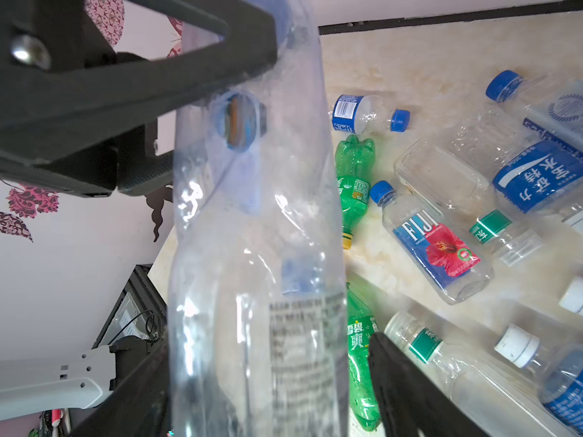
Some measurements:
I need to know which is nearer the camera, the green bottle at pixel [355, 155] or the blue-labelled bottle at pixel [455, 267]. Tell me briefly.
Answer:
Going with the blue-labelled bottle.
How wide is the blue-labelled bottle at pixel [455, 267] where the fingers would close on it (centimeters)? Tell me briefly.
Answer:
About 5.6 centimetres.
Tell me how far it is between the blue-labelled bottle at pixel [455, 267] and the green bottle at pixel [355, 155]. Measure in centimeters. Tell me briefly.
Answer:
18.6 centimetres
